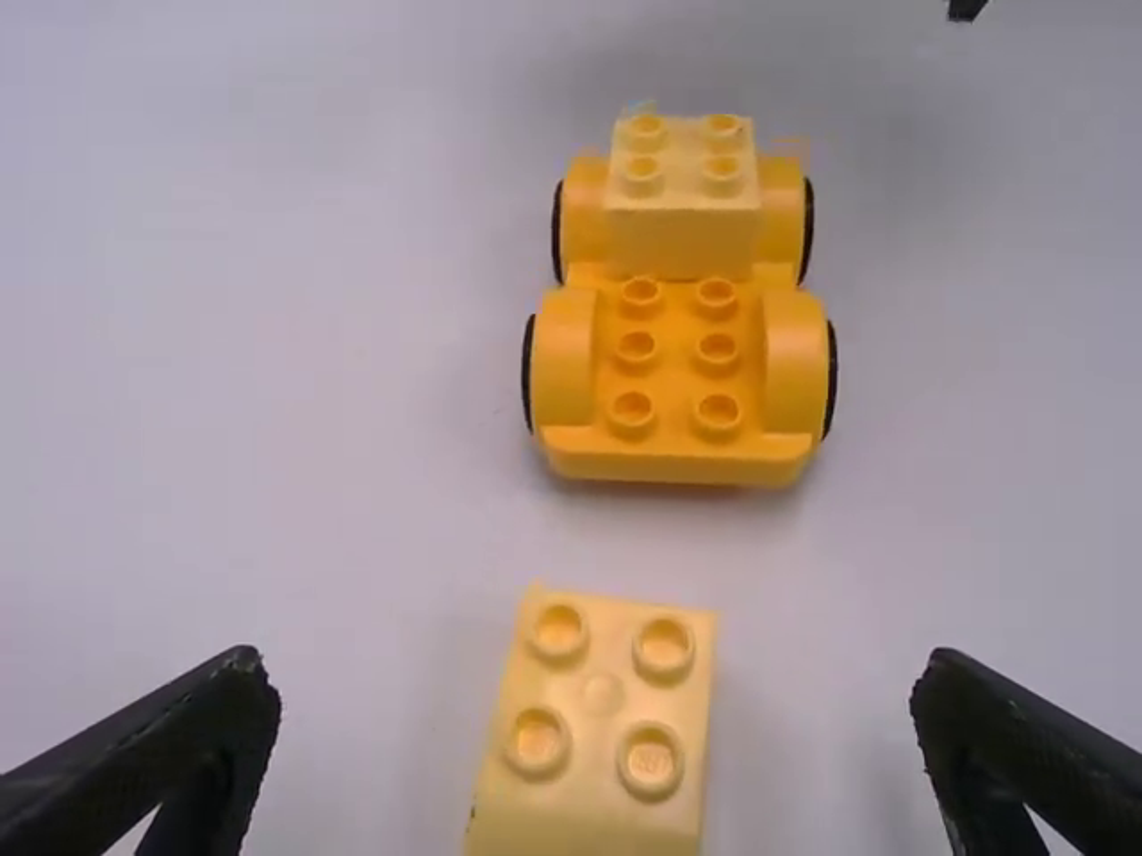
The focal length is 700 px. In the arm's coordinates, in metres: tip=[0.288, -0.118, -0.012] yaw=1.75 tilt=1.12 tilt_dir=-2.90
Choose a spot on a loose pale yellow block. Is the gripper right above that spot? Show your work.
Loose pale yellow block: pixel (598, 732)
Where the gripper would land: (600, 711)
Gap right in the picture ~ 0.000 m
Gap up in the picture ~ -0.002 m
Picture right, in the arm's axes = (cos(yaw), sin(yaw)) = (cos(1.75), sin(1.75)) = (-0.178, 0.984)
Picture up, in the arm's axes = (-sin(yaw), cos(yaw)) = (-0.984, -0.178)
Move = gap right * picture right + gap up * picture up = 0.000 * (-0.178, 0.984) + (-0.002) * (-0.984, -0.178) = (0.002, 0.000) m
Goal = tip + move = (0.288, -0.118) + (0.002, 0.000) = (0.290, -0.118) m
Distance to move = sqrt(0.002**2 + 0.000**2) = 0.002 m
Lined up (within 0.02 m)? 0.002 < 0.02, so yes
